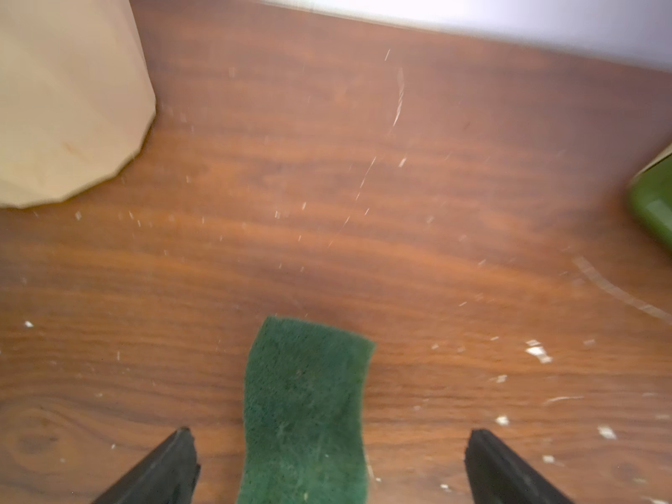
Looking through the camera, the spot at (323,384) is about 6 inches away.
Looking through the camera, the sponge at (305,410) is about 6 inches away.
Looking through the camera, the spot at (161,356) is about 6 inches away.
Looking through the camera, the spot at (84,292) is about 7 inches away.
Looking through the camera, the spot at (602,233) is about 10 inches away.
